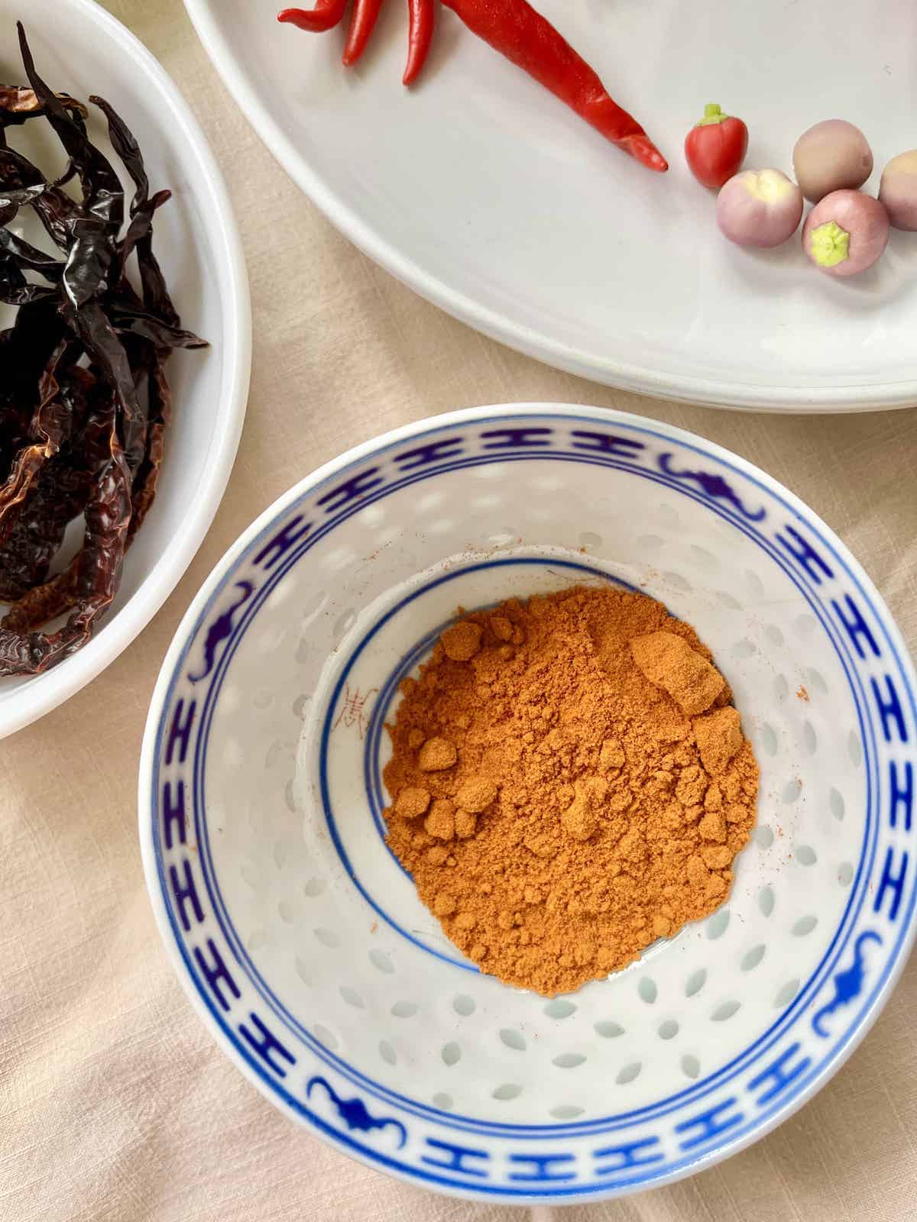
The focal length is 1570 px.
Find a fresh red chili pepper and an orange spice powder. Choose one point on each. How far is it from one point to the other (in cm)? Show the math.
Fresh red chili pepper: pixel (715, 147), depth ~ 24.9 cm
Orange spice powder: pixel (568, 785), depth ~ 26.5 cm
Difference across the image ~ 10.5 cm
Depth difference = 26.5 - 24.9 = 1.6 cm
Distance = sqrt(difference across the image**2 + depth difference**2) = sqrt(10.5**2 + 1.6**2) = 10.6 cm
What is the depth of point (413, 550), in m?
0.271
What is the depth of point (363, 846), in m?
0.278
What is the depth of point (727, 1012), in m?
0.263
